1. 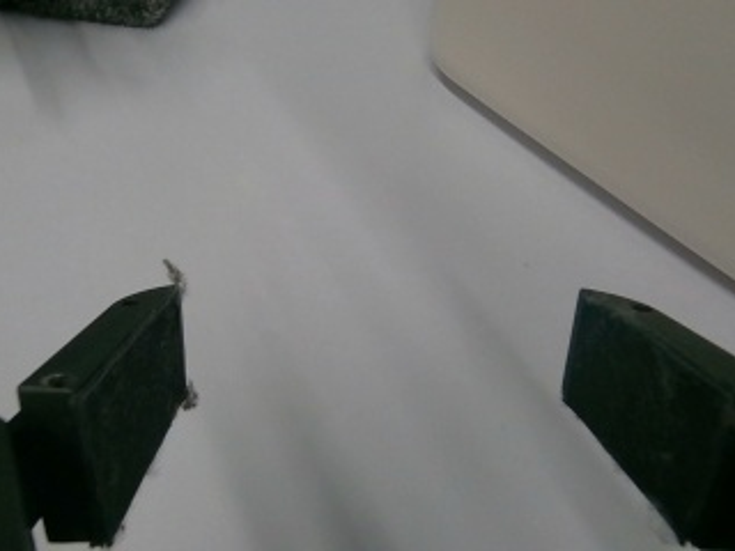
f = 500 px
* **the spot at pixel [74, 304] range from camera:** 8.0 in
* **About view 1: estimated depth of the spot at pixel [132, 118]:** 10.3 in
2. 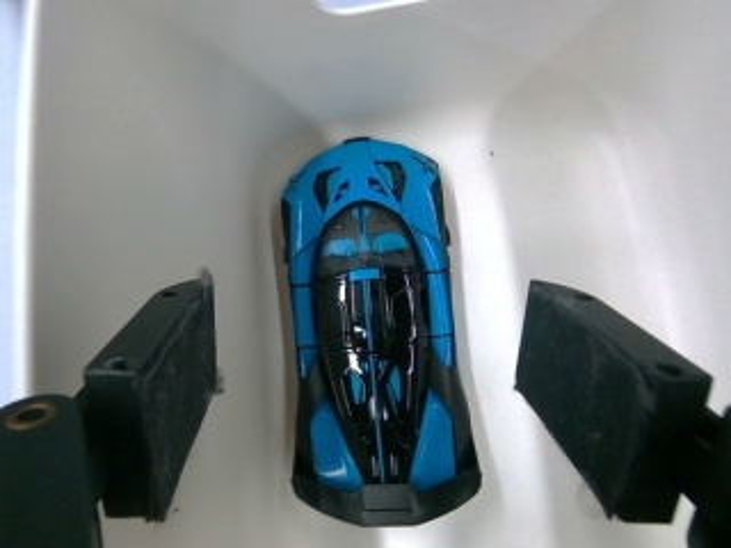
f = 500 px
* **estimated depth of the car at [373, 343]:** 7.4 in
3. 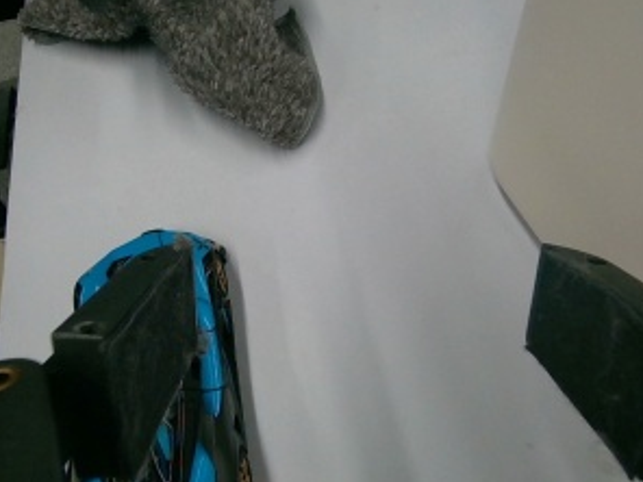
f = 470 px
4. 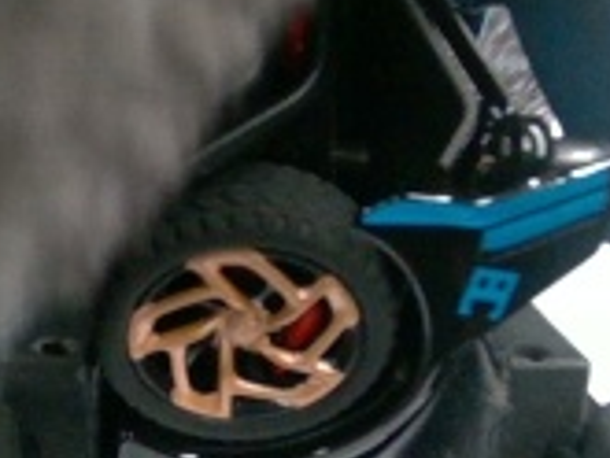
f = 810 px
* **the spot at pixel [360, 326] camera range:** 2.9 in
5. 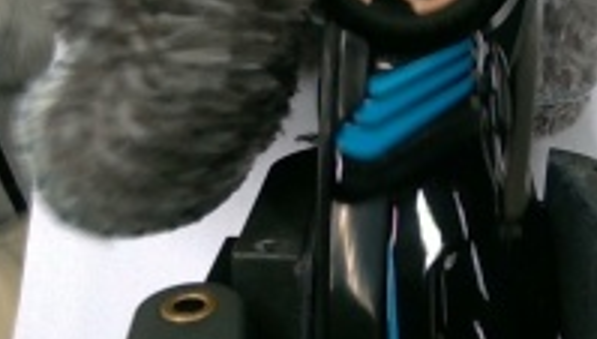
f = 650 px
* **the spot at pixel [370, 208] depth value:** 3.0 in
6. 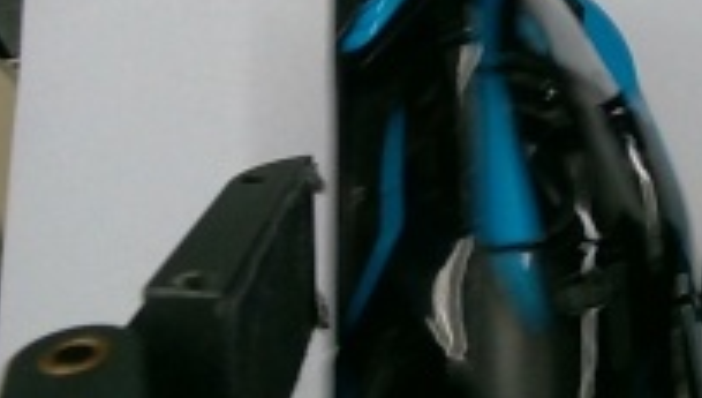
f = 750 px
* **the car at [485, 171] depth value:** 3.4 in
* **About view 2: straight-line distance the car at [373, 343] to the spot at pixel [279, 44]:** 4.3 in
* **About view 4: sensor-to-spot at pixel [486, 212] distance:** 2.8 in
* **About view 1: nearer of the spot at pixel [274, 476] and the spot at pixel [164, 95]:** the spot at pixel [274, 476]
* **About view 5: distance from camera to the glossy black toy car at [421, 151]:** 3.0 in
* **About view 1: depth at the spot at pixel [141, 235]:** 8.7 in
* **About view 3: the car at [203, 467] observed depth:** 6.7 in
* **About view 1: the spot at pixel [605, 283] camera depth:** 8.6 in
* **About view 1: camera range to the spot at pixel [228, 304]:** 8.1 in
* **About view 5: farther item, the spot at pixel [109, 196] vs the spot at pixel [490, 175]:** the spot at pixel [109, 196]
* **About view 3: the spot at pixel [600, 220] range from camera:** 7.0 in
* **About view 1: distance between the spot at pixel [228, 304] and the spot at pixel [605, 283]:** 6.3 in
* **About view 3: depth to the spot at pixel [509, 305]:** 8.5 in
